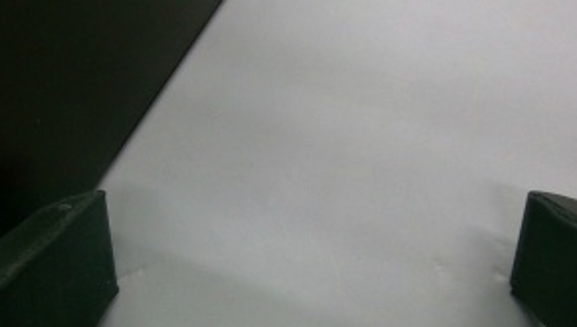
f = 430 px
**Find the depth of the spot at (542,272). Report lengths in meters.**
It's about 0.088 m away.

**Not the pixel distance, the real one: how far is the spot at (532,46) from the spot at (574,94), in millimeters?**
Straight line: 23 mm.

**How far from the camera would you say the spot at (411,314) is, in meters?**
Estimated at 0.115 m.

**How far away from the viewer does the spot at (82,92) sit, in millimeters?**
Approximately 115 mm.

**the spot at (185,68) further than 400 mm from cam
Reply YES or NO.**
NO

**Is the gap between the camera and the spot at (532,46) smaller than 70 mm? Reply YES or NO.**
NO

